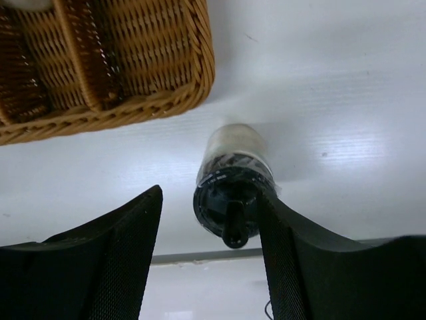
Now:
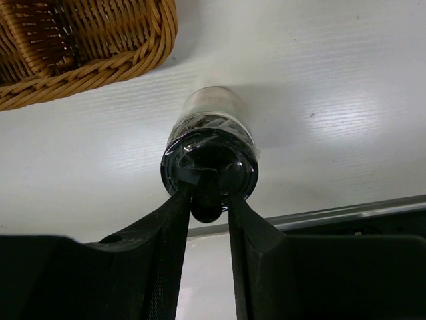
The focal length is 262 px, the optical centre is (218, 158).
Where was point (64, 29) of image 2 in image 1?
[112, 68]
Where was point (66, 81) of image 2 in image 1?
[114, 115]
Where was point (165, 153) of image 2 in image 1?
[198, 185]
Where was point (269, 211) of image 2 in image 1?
hidden
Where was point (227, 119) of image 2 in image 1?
[252, 158]
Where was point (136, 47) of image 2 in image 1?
[173, 88]
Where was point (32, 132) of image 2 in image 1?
[69, 153]
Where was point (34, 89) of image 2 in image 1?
[86, 120]
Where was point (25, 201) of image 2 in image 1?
[53, 215]
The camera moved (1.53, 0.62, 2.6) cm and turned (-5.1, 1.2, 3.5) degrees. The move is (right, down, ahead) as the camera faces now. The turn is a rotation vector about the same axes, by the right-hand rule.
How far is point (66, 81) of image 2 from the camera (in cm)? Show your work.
Match in image 1: (114, 115)
Lens distortion: small
Without the rotation = (114, 115) rotated by (5.1, -1.2, -3.5) degrees = (102, 97)
Disparity in x = 102 - 66 = 36 px
Pixels from centre = 102 - 218 = -116 px
Depth = (focal length * move right - pixels from centre * move ahead) / disparity = (262 * 1.53 - (-116) * 2.6) / 36 = (400.86 - (-301.6)) / 36 = 702.46 / 36 = 19.5 cm
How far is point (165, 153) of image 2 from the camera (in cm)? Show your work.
Match in image 1: (198, 185)
Lens distortion: small
Without the rotation = (198, 185) rotated by (5.1, -1.2, -3.5) degrees = (194, 163)
Disparity in x = 194 - 165 = 29 px
Pixels from centre = 194 - 218 = -24 px
Depth = (focal length * move right - pixels from centre * move ahead) / disparity = (262 * 1.53 - (-24) * 2.6) / 29 = (400.86 - (-62.4)) / 29 = 463.26 / 29 = 16.0 cm
